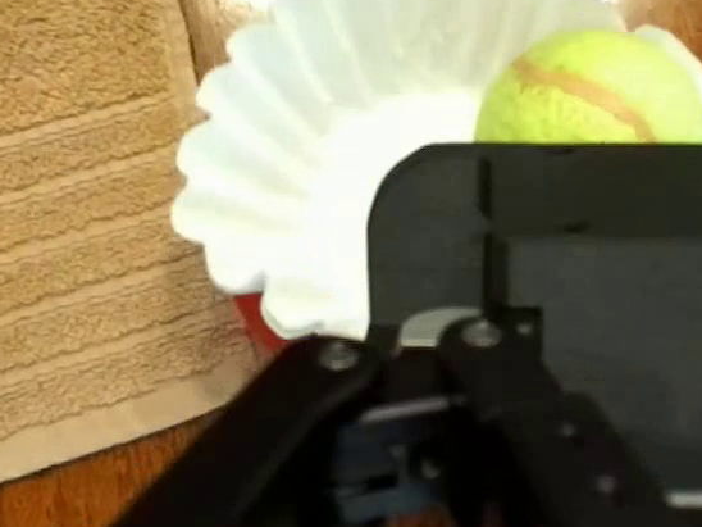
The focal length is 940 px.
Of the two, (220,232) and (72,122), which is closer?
(220,232)

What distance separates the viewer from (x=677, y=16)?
0.333 meters

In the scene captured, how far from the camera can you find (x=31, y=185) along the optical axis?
324 mm

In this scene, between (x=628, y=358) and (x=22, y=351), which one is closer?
(x=628, y=358)

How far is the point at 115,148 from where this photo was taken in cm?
32.5

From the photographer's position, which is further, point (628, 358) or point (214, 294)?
point (214, 294)

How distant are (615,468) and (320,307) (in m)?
0.148

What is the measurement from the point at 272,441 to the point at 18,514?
0.769ft

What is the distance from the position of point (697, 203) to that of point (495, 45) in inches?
5.09

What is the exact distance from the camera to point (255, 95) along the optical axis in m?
0.259

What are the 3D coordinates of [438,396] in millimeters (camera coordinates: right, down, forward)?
(11, 17, 121)

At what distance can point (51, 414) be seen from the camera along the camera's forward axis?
31.2 cm

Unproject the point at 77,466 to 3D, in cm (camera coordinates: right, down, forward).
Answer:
(-8.4, 6.3, 31.4)

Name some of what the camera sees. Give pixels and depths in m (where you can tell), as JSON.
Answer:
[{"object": "white fluted liner", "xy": [327, 122], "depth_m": 0.260}, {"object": "yellow ball", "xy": [593, 90]}]

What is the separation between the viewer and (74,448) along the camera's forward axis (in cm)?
31.1

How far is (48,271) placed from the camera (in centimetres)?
31.9

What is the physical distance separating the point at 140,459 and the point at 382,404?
21.2cm

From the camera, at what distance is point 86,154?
0.325 meters
